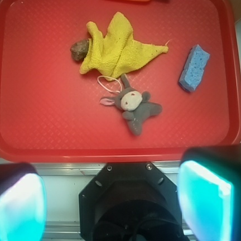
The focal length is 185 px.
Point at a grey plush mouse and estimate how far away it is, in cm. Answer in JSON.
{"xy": [134, 105], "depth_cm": 26.5}
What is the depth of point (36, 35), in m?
0.31
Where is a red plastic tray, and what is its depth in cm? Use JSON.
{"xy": [44, 124], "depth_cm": 29.6}
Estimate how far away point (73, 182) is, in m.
0.29
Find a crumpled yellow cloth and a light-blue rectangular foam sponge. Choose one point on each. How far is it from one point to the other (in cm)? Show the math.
Crumpled yellow cloth: at (114, 51), depth ≈ 27.7 cm
Light-blue rectangular foam sponge: at (194, 67), depth ≈ 28.6 cm
Offset in the image plane ≈ 12.8 cm
Depth offset = 28.6 - 27.7 = 0.9 cm
Straight-line distance = √(offset in the image plane² + depth offset²) = √(12.8² + 0.9²) = 12.8 cm
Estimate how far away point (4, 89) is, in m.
0.30
